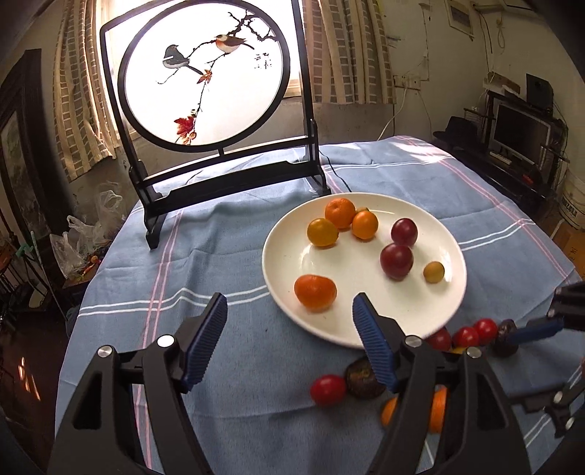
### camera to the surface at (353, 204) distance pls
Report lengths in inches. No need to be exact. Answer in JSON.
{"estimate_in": 12}

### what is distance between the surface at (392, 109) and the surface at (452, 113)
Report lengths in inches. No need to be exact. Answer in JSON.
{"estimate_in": 19}

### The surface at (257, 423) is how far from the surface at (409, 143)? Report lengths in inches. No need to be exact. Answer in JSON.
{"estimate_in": 31}

